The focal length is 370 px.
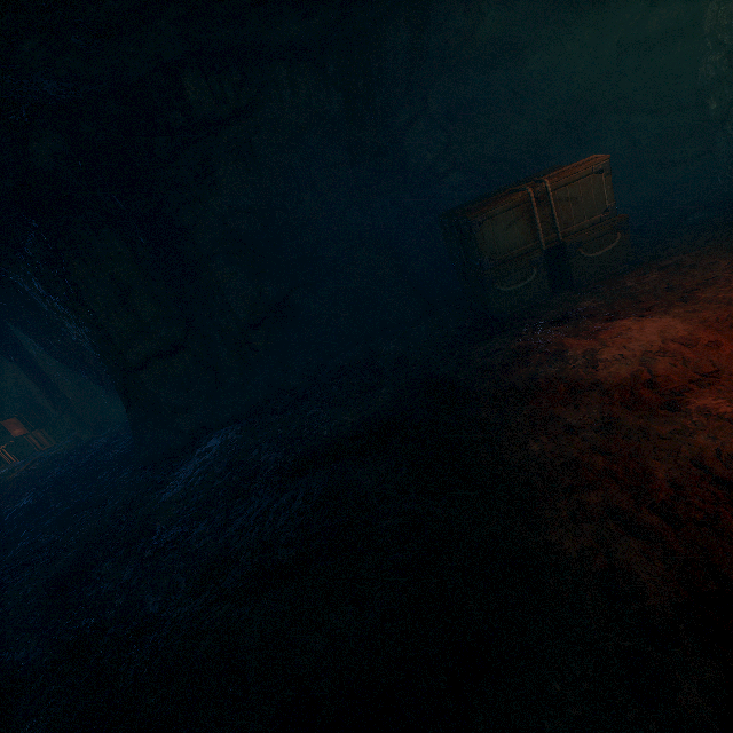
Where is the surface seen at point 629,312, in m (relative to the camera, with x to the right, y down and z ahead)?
(3.23, -0.67, 4.50)

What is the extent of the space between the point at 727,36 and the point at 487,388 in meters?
7.46

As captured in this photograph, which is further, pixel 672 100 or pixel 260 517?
pixel 672 100

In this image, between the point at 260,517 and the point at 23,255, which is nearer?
the point at 260,517

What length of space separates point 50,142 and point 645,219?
10.1 metres

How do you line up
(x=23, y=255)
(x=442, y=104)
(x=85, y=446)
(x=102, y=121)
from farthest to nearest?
(x=85, y=446)
(x=442, y=104)
(x=23, y=255)
(x=102, y=121)

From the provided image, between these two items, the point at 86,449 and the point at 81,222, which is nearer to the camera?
the point at 81,222

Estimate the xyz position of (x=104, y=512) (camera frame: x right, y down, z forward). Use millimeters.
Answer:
(-3964, 2212, 5551)

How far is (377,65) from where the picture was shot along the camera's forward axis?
6918 millimetres

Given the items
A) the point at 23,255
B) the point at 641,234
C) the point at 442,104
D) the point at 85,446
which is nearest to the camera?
the point at 23,255

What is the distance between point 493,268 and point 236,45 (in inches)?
199

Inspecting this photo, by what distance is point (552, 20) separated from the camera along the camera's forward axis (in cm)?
693

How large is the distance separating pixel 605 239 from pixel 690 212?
266 cm

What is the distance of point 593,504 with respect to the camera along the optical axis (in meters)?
2.48

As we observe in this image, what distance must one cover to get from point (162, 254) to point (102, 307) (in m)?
1.73

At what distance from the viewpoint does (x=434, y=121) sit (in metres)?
8.16

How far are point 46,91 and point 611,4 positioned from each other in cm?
901

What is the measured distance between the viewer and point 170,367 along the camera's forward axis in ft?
20.4

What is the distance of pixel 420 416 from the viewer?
14.6 feet

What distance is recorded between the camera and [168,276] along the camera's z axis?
6.97 meters

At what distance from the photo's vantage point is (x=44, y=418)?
11.3 metres

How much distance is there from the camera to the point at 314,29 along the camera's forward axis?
226 inches

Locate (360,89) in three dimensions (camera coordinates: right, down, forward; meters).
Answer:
(-0.12, -5.28, 7.00)
